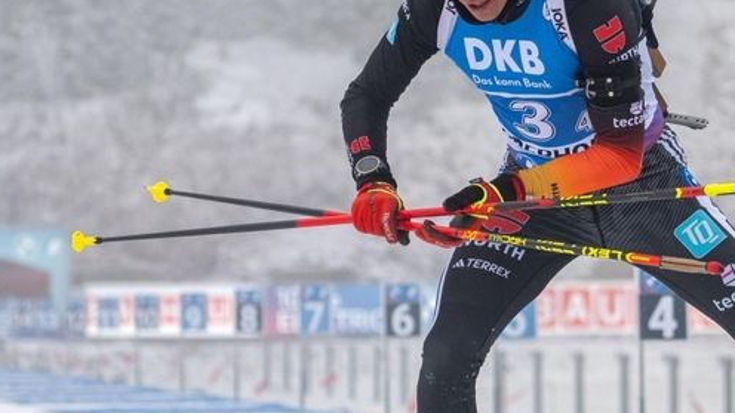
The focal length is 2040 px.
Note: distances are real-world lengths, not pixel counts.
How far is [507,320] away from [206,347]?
34298 mm

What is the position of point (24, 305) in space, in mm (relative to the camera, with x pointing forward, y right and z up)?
(43483, -7137, -2075)

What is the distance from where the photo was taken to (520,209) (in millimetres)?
5882

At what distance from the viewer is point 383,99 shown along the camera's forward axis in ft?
21.2

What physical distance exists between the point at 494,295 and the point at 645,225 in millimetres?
503

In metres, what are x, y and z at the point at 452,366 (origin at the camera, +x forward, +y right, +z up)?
(6.11, 0.25, -0.48)

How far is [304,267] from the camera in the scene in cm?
6446

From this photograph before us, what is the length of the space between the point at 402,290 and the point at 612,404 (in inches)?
229

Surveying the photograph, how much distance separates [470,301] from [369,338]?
35.1 meters

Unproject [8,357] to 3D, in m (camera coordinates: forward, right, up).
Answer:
(38.90, -6.68, -2.82)

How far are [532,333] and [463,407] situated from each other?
24.4 meters

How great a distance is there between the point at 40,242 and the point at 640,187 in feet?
127

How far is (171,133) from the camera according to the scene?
7210cm

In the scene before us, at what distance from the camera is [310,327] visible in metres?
25.2

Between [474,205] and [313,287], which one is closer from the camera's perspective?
[474,205]

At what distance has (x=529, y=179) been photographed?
5.90 meters

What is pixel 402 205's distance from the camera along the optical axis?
20.1ft

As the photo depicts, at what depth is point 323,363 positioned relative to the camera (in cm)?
3673

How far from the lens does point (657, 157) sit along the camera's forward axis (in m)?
6.35

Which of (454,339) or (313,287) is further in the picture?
(313,287)
